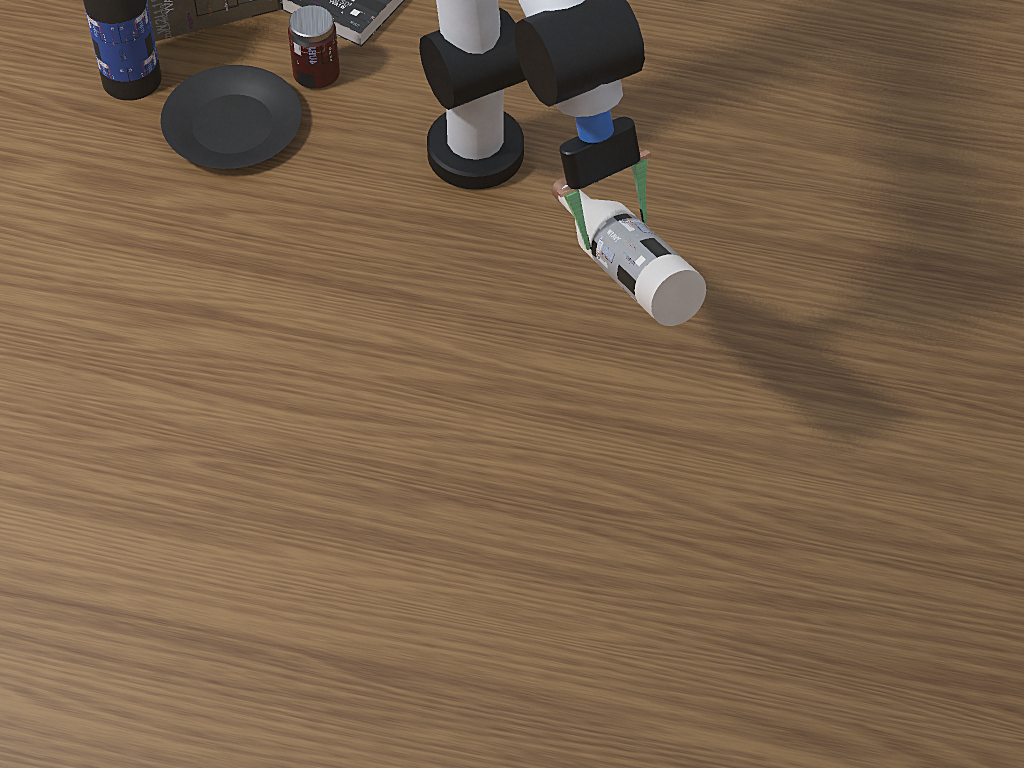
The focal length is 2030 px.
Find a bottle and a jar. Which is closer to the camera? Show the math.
Bottle: at (639, 260), depth ≈ 243.4 cm
Jar: at (313, 47), depth ≈ 291.4 cm
Depths: 243.4 < 291.4
Answer: bottle
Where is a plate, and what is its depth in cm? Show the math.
Position in the image: (231, 116)
Endpoints: (161, 117), (301, 117)
Span in the image = 301 - 161 = 140 px
True span ≈ 20.3 cm
Depth = focal length × true span / span in the image = 2030 × 20.3 / 140 = 294.4 cm
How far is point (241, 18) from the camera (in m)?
3.071
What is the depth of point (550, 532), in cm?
254.8
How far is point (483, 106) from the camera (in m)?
2.780
